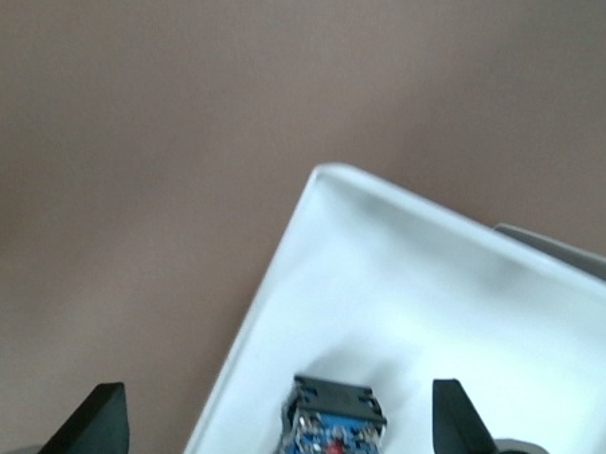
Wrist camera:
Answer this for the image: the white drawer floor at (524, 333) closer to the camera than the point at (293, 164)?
yes
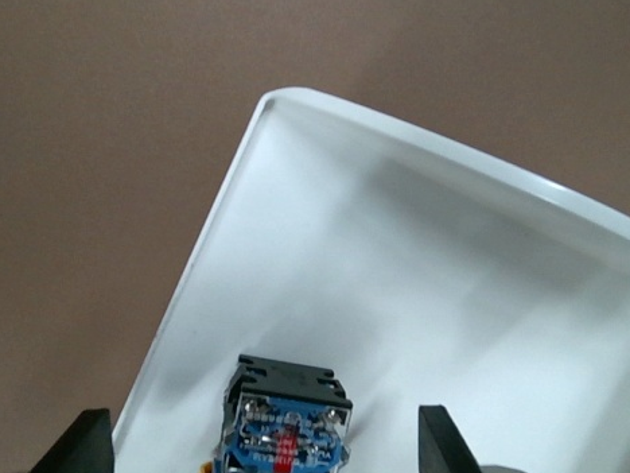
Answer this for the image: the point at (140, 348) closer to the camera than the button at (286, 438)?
no
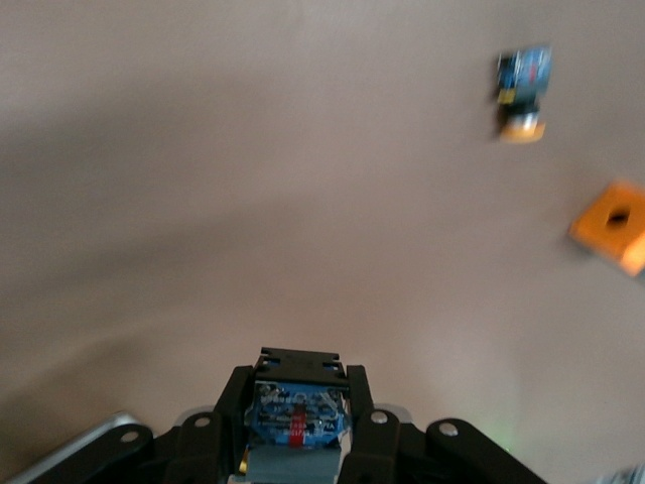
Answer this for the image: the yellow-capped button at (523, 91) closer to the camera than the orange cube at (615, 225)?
yes
